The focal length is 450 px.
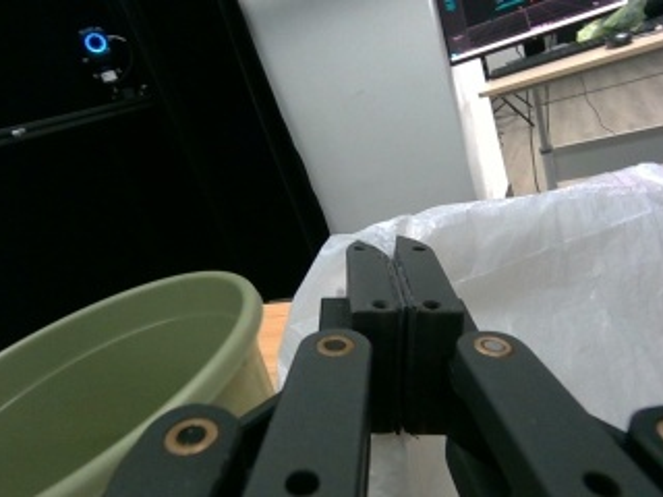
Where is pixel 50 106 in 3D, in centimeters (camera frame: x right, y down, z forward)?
(-80.7, -40.9, 131.8)

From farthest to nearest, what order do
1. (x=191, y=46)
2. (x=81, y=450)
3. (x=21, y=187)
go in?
(x=191, y=46) → (x=21, y=187) → (x=81, y=450)

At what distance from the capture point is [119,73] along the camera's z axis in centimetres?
145.6

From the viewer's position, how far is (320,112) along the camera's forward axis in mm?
1938

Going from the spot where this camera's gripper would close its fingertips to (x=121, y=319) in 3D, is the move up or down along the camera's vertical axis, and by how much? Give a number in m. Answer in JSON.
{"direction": "down", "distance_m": 0.047}

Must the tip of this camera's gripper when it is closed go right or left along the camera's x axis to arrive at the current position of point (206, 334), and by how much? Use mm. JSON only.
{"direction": "left", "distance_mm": 102}

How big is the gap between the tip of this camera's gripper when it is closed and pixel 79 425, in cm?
31.3

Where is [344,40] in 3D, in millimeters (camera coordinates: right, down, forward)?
(55, -817, 1761)

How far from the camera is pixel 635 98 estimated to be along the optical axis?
10.986 ft

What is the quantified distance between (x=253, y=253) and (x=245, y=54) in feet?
2.613

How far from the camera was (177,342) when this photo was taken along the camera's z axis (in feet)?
1.118

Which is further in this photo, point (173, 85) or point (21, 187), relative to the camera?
point (173, 85)

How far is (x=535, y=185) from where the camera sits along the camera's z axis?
2465 millimetres

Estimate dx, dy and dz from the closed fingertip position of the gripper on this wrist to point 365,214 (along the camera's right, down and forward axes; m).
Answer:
(0.147, -0.163, 1.958)

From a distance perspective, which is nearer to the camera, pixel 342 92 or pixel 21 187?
pixel 21 187

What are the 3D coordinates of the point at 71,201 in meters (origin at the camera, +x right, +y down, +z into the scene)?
(-0.757, -0.136, 1.335)

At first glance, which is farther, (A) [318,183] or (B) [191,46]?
(A) [318,183]

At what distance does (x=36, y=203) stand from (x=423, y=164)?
1352 millimetres

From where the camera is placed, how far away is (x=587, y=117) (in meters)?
3.322

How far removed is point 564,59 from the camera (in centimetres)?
141.4

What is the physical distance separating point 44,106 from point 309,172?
1.065 meters

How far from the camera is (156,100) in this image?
1544 mm

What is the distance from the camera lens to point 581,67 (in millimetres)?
1247

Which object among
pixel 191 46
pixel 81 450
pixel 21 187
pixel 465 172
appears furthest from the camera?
pixel 465 172

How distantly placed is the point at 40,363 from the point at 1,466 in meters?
0.065

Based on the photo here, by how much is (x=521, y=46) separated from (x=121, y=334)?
1.845m

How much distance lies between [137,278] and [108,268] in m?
0.104
